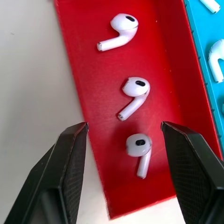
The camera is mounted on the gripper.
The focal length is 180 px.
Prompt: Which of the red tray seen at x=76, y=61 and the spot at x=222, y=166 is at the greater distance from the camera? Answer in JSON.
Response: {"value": "red tray seen at x=76, y=61"}

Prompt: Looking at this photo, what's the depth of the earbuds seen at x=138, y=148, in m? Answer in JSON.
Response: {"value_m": 0.142}

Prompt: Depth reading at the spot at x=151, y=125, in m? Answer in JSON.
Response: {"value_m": 0.157}

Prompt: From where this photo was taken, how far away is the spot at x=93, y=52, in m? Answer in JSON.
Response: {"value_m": 0.152}

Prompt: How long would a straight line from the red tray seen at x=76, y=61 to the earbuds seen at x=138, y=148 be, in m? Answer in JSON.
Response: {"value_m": 0.086}

